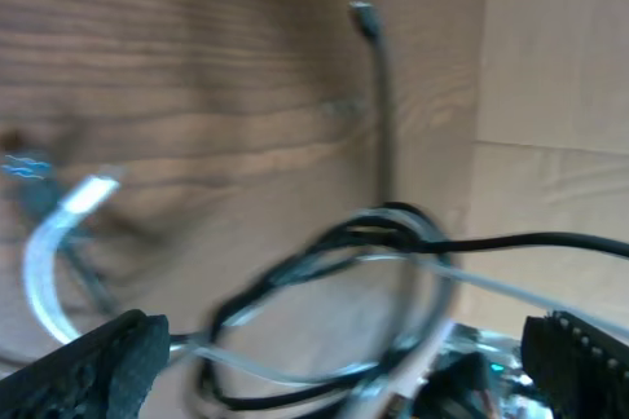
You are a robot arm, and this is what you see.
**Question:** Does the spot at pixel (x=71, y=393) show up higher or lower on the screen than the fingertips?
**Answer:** lower

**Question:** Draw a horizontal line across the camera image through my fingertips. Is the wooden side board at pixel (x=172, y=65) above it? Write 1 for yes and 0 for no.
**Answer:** 1

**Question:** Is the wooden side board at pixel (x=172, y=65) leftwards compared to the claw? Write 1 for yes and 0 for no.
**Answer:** 1

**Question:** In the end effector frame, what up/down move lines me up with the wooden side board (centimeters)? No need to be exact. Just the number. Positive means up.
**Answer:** 3

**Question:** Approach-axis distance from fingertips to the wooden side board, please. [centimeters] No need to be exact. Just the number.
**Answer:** 15

